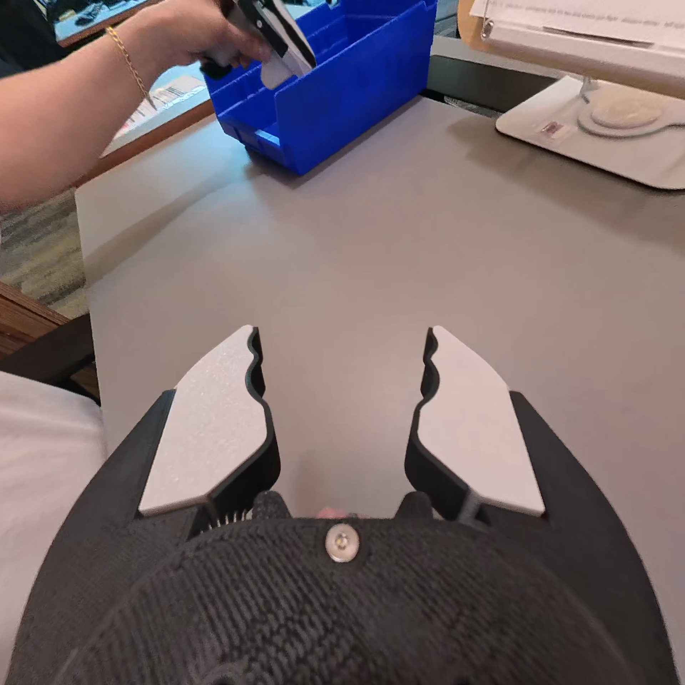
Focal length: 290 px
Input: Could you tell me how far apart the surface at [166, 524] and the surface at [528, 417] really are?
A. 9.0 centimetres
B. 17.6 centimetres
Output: A
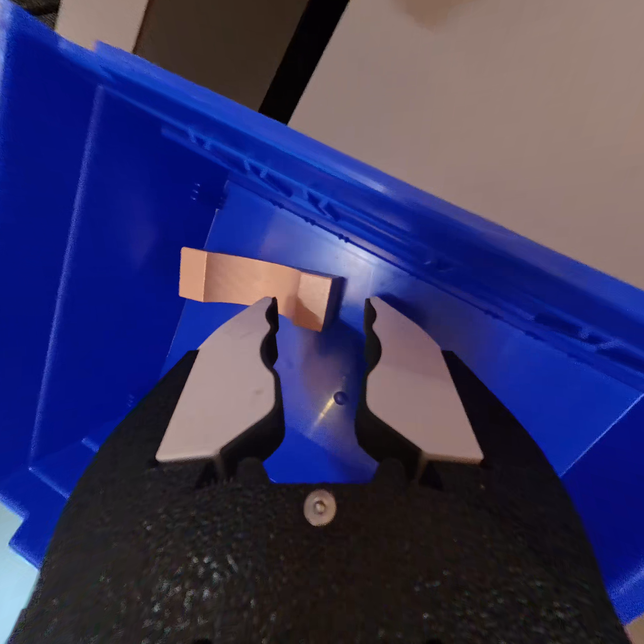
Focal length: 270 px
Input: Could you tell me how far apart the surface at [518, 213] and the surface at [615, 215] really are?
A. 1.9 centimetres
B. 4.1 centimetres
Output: B
